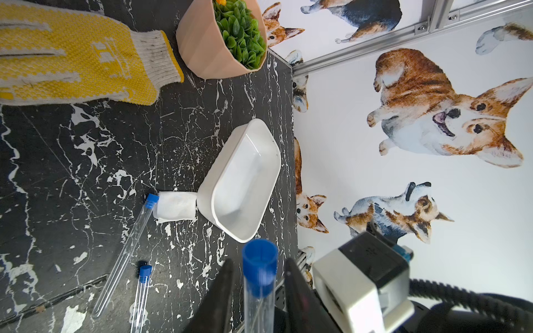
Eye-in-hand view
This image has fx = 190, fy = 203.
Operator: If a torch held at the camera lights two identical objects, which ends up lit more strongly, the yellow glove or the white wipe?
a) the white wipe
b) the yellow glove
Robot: b
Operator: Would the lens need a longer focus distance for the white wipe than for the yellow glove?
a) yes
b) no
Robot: a
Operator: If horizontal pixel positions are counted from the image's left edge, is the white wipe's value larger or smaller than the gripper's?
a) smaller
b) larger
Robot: a
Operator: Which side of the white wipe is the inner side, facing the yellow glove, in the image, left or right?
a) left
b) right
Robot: a
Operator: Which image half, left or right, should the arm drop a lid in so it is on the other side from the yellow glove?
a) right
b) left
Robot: a
